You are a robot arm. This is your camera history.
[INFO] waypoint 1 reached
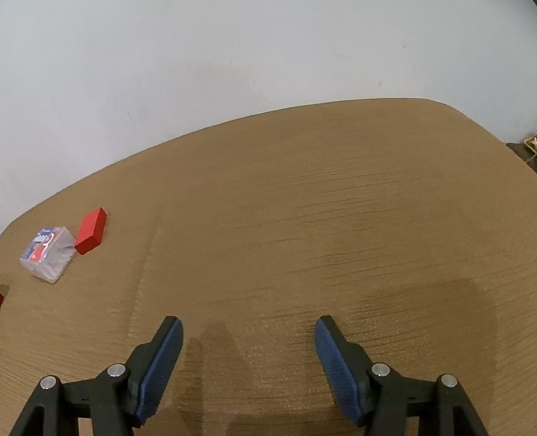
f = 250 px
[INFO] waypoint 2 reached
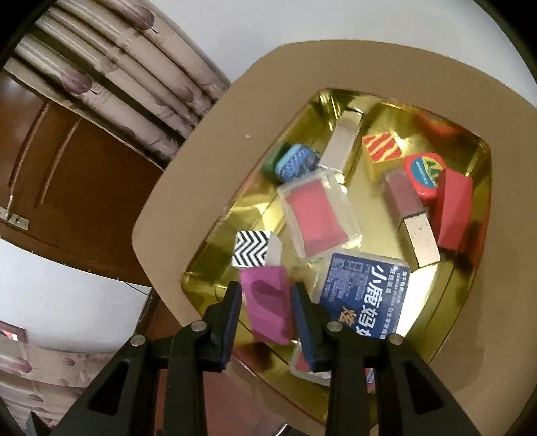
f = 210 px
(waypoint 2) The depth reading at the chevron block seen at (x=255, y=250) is 5.9 inches.
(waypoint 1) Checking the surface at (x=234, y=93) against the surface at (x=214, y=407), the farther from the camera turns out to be the surface at (x=234, y=93).
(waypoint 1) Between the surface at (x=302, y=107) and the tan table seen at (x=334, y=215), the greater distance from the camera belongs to the surface at (x=302, y=107).
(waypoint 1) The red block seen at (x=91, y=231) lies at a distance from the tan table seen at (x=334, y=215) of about 9.4 inches.
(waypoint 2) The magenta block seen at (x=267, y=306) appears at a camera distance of 5.2 inches.
